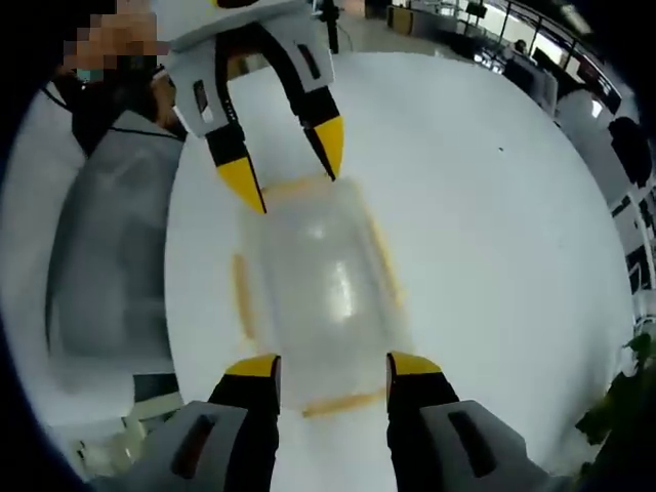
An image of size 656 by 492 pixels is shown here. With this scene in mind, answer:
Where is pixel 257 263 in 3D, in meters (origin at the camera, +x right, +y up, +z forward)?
(-0.079, -0.014, 0.228)

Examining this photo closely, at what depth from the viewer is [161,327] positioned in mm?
211

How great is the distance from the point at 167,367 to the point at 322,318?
0.681 feet

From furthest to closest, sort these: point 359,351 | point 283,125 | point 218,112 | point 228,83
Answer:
point 228,83
point 283,125
point 359,351
point 218,112

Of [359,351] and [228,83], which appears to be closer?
[359,351]

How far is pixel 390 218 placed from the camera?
237 millimetres

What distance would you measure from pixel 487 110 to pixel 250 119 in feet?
1.744

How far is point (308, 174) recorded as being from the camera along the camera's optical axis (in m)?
0.266

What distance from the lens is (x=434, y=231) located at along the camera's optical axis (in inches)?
9.01

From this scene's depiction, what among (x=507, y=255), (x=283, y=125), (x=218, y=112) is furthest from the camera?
(x=283, y=125)

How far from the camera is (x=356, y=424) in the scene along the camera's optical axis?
6.39 inches

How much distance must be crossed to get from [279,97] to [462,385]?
1.794 ft

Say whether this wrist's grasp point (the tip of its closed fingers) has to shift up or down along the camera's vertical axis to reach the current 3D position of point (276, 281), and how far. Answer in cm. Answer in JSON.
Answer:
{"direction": "up", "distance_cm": 2.4}

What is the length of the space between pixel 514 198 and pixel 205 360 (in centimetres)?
47.5

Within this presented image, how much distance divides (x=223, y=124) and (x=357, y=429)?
272mm

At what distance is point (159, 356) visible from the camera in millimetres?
180

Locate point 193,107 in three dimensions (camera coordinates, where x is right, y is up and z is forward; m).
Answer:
(-0.078, 0.082, 0.084)

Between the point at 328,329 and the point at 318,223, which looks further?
the point at 318,223

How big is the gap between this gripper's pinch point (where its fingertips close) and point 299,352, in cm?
8.8

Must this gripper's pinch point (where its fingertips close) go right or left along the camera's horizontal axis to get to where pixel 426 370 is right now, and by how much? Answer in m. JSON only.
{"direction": "right", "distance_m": 0.032}

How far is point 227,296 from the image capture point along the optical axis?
0.711 feet

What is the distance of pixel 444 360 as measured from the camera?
17.9cm

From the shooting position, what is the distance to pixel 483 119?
314mm

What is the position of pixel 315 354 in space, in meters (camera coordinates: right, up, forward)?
(-0.014, -0.098, 0.192)

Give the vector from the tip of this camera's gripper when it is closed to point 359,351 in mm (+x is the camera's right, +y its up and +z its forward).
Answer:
(16, -39, 63)

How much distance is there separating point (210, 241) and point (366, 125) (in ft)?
0.930

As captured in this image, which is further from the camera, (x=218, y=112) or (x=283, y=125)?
(x=283, y=125)
